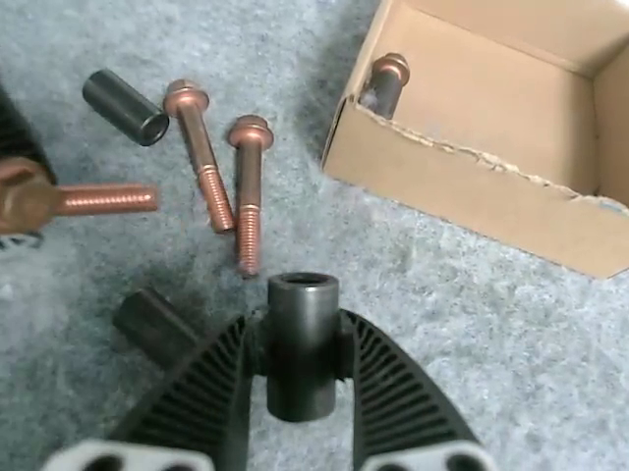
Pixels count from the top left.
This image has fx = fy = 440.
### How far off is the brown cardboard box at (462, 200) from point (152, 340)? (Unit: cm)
13.5 centimeters

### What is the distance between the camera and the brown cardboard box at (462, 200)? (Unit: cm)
19.3 centimeters

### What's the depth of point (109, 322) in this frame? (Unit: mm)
157 millimeters

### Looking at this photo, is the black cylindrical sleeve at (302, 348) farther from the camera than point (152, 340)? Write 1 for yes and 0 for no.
0

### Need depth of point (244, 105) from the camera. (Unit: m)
0.217 meters

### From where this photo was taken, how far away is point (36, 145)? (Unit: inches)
5.0 inches

